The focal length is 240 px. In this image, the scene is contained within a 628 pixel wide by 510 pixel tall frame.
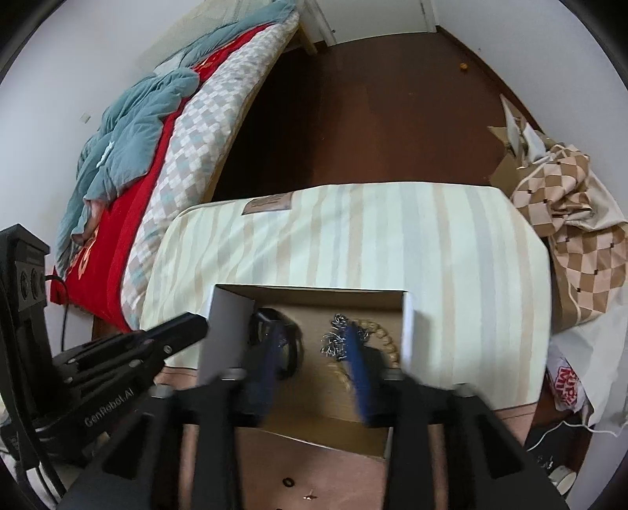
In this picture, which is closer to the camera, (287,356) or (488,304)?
(488,304)

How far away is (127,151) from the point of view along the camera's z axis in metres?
0.460

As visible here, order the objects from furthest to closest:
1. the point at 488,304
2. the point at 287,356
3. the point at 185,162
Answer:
1. the point at 185,162
2. the point at 287,356
3. the point at 488,304

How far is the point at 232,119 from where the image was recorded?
54.1cm

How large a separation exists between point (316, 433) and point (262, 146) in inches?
47.79

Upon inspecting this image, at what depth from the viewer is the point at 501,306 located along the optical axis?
0.173 m

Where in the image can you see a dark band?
[292, 351]

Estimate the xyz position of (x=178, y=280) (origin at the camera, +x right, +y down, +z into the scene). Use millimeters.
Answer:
(-212, 21, 343)

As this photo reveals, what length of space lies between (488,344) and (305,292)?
176 millimetres

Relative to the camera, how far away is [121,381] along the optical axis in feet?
0.258

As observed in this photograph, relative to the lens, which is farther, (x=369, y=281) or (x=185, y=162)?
(x=185, y=162)

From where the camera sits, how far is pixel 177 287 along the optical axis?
33.8 centimetres

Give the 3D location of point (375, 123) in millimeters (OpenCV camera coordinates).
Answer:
(270, -618, 886)

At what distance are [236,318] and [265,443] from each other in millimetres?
149

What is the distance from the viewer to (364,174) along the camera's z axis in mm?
821

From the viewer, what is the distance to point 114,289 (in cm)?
35.9

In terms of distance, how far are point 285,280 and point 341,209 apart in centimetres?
10.3

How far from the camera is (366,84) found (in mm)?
1007
